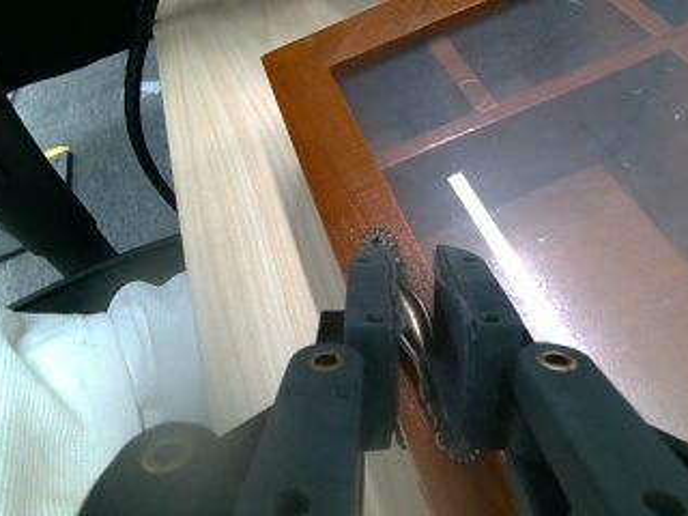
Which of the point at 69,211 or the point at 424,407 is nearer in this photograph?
the point at 424,407

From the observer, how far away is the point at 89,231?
1.473ft

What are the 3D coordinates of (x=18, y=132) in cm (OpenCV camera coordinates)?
(-24.1, -9.4, 36.0)

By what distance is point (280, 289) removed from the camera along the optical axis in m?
0.202

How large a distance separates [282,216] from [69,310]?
0.293 meters

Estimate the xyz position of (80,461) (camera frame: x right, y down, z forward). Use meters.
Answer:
(-0.133, 0.103, 0.243)

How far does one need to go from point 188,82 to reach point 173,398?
7.41 inches

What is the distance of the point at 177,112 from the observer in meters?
0.281

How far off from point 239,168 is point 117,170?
125.6 cm

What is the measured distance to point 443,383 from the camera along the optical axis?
90 mm

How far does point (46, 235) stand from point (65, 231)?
0.051 ft

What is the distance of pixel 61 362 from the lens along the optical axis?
0.287 m

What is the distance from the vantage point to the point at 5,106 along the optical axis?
13.57 inches

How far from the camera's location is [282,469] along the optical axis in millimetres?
52

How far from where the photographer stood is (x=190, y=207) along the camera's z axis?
0.241 m

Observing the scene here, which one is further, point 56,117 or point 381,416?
point 56,117

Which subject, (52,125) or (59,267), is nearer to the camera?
(59,267)
